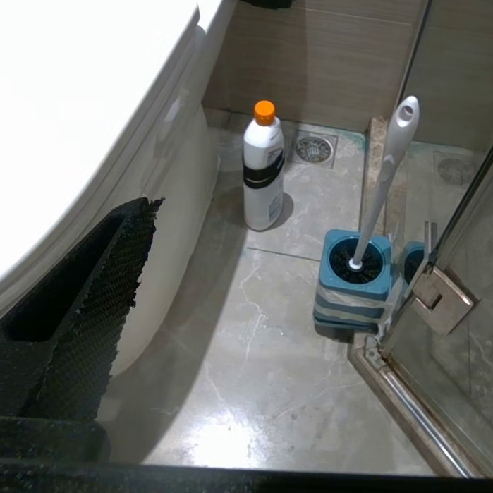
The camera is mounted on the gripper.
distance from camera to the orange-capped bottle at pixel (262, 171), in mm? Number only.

748

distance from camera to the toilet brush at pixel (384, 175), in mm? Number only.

486

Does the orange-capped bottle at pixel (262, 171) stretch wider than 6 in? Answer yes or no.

No

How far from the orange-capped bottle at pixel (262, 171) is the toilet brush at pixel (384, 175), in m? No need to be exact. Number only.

0.30

